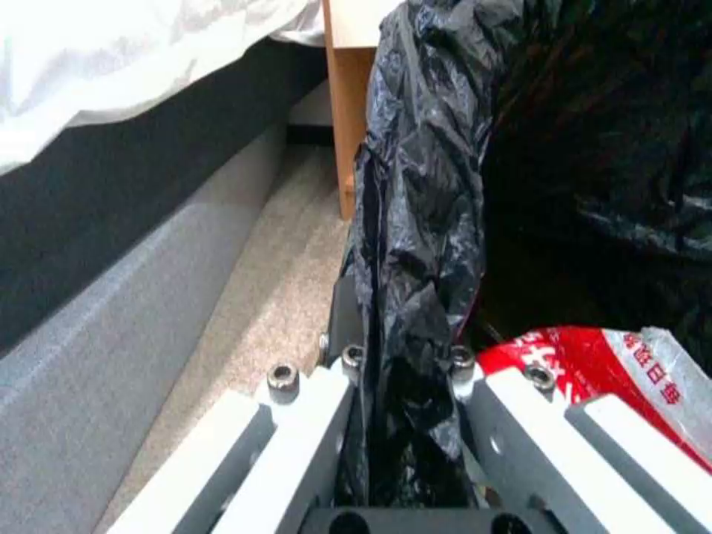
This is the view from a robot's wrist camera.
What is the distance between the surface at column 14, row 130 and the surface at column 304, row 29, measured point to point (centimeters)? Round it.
I get 49 centimeters.
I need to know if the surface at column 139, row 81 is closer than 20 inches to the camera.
Yes.
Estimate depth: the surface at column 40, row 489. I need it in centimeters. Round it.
Around 35 centimeters.
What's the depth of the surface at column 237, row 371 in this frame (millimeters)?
It's roughly 559 millimeters from the lens.
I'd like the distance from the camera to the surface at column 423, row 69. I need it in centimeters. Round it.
The surface at column 423, row 69 sits about 12 centimeters away.
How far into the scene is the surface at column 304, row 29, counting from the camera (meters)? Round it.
The depth is 0.67 meters.
